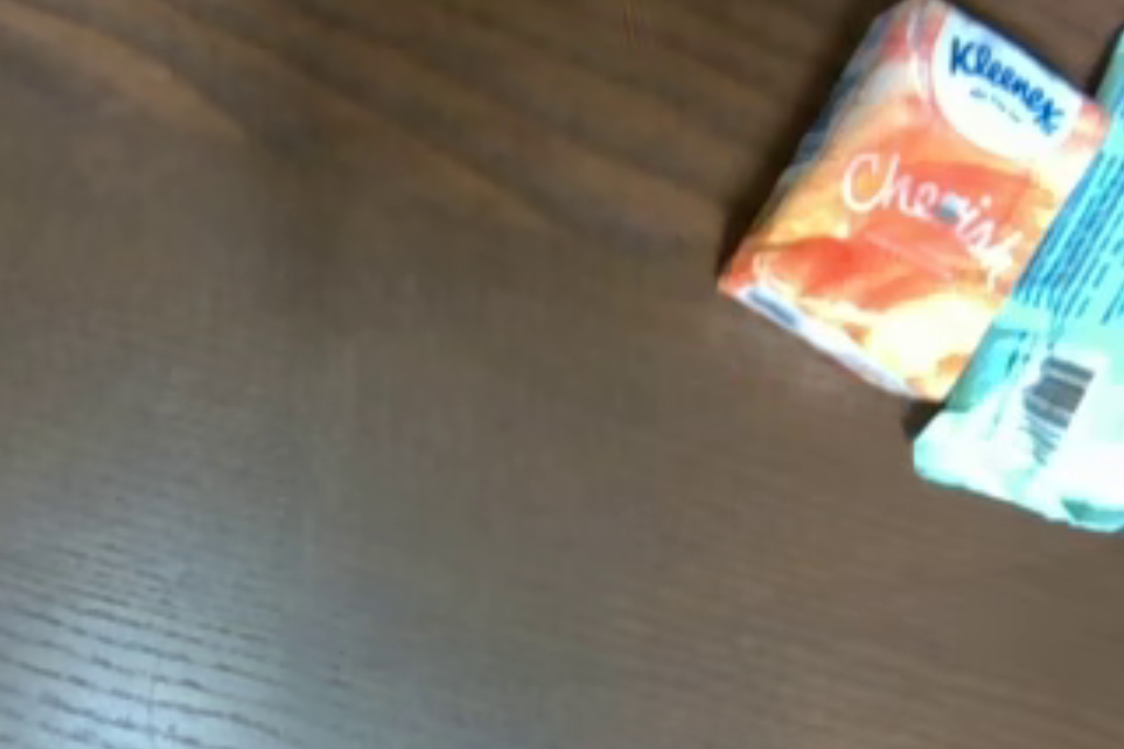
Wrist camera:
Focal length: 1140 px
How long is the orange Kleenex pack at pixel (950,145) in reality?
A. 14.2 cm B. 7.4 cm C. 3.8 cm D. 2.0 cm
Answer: B. 7.4 cm
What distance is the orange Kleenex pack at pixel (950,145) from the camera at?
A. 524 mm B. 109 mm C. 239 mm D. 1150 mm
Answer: C. 239 mm
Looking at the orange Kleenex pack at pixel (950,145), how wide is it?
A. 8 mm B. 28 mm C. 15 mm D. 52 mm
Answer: D. 52 mm
